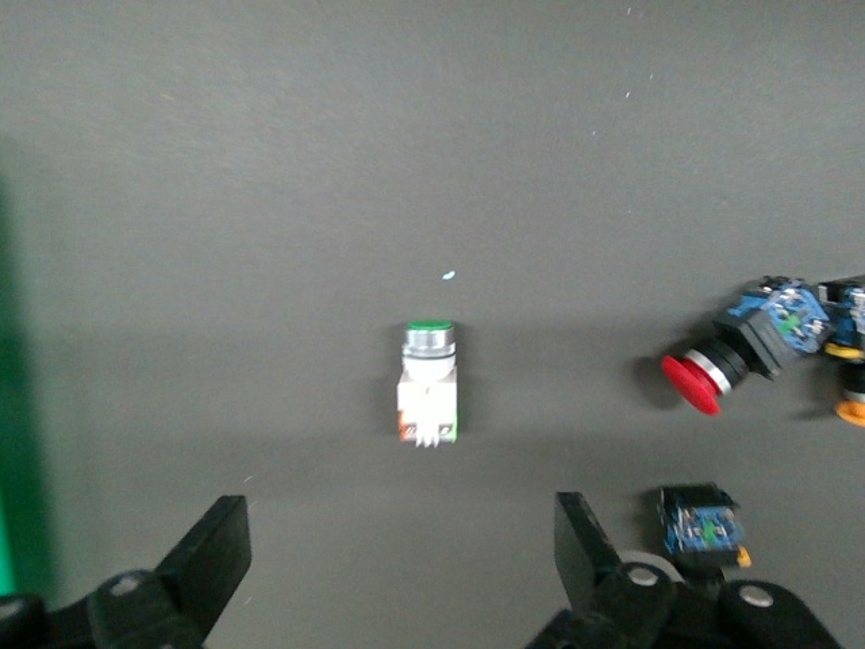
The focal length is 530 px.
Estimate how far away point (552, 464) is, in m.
0.31
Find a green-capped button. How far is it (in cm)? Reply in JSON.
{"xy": [429, 384], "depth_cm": 27.0}
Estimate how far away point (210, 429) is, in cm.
31.5
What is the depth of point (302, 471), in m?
0.32
